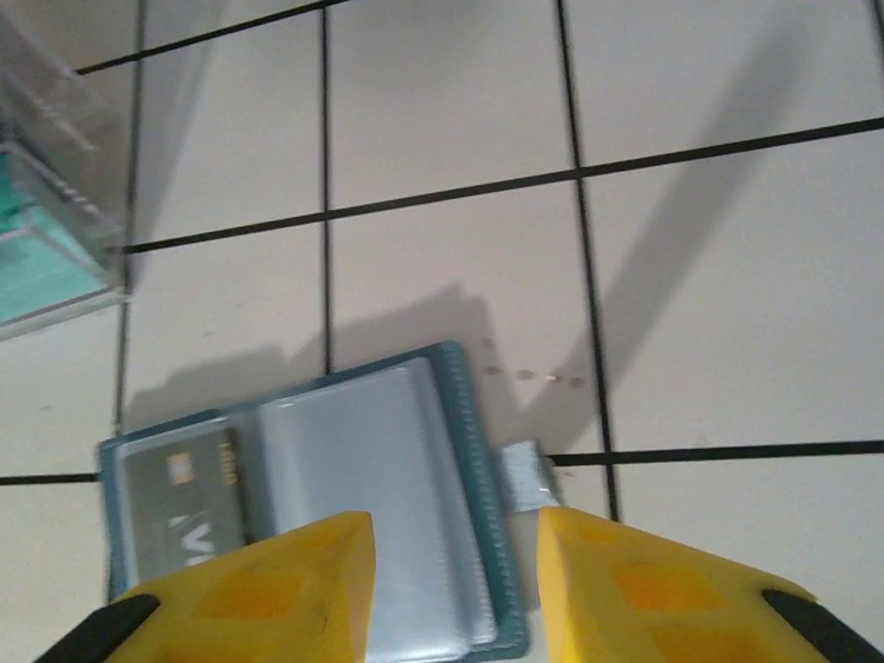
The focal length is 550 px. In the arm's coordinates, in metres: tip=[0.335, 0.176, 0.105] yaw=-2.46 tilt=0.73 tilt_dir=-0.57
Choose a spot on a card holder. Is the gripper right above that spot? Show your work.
Card holder: pixel (401, 455)
Spot straight below the gripper: (528, 499)
Offset right in the picture ≈ -0.042 m
Offset up in the picture ≈ 0.015 m
Picture right, in the arm's axes = (cos(yaw), sin(yaw)) = (cos(-2.46), sin(-2.46)) = (-0.777, -0.630)
Picture up, in the arm's axes = (-sin(yaw), cos(yaw)) = (0.630, -0.777)
Move = offset right · picture right + offset up · picture up = -0.042 · (-0.777, -0.630) + 0.015 · (0.630, -0.777) = (0.042, 0.015) m
New position = tip + move = (0.335, 0.176) + (0.042, 0.015) = (0.377, 0.191) m
Length of the move = √(0.042² + 0.015²) = 0.045 m
Lined up (within 0.02 m)? 0.045 ≥ 0.02, so no
